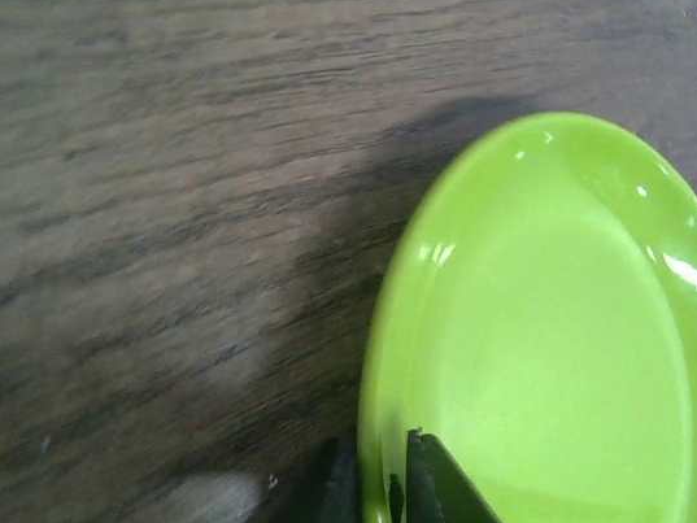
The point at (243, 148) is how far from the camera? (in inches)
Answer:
4
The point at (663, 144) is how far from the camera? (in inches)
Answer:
7
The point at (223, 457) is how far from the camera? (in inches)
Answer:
3
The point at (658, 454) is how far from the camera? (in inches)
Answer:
6
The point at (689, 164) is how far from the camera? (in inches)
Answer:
7
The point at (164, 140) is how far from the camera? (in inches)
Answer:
4
